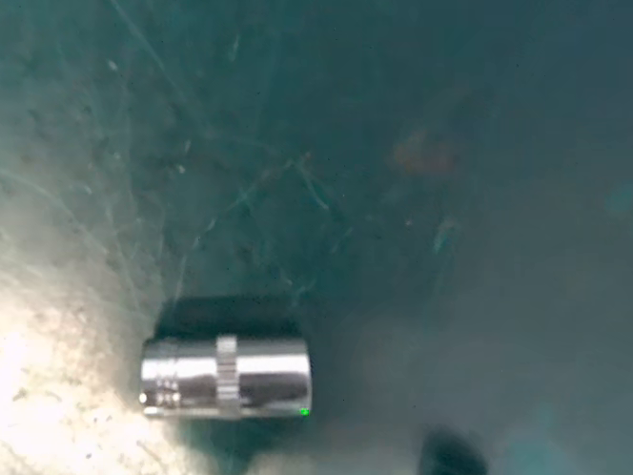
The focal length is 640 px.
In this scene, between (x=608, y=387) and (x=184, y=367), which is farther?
(x=608, y=387)

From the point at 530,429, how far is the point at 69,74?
92 mm

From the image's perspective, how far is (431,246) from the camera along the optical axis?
10.6 cm

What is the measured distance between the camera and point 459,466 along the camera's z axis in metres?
0.117

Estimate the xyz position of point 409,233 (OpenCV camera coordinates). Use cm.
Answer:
(1.3, -0.1, 10.5)

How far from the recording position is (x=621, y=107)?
10.5 cm

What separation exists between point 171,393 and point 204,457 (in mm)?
21

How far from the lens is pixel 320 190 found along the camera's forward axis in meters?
0.101

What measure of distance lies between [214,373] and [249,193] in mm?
26

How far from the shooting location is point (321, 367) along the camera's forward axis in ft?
0.357

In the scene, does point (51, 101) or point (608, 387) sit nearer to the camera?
point (51, 101)

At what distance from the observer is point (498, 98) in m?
0.102

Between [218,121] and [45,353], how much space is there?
4.7 cm

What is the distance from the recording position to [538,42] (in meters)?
0.100

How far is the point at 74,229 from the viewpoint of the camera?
0.097m

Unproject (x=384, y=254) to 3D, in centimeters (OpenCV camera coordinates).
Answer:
(0.9, 0.2, 10.5)

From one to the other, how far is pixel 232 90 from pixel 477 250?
0.044 meters

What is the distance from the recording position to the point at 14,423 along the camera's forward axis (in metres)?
0.104

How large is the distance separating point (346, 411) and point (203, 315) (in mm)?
29

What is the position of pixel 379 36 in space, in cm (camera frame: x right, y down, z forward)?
(0.8, -2.7, 9.7)

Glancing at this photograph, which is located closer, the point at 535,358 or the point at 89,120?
the point at 89,120
